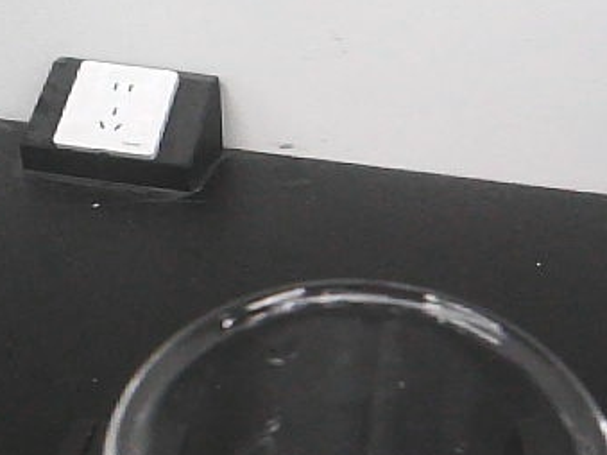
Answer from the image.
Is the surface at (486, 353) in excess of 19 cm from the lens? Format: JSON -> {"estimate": false}
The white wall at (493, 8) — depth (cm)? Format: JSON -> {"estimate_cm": 69.7}
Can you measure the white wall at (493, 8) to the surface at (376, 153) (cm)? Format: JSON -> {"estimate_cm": 16.2}
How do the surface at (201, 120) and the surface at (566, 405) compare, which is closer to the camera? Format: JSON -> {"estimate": "surface at (566, 405)"}
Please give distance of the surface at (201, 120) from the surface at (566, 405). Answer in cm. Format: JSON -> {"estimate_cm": 66.3}
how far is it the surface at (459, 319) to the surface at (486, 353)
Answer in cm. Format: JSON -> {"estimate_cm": 0.6}
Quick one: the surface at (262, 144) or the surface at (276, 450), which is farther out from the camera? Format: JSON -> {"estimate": "surface at (262, 144)"}
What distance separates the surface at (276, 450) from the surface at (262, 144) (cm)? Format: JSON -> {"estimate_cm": 68.8}
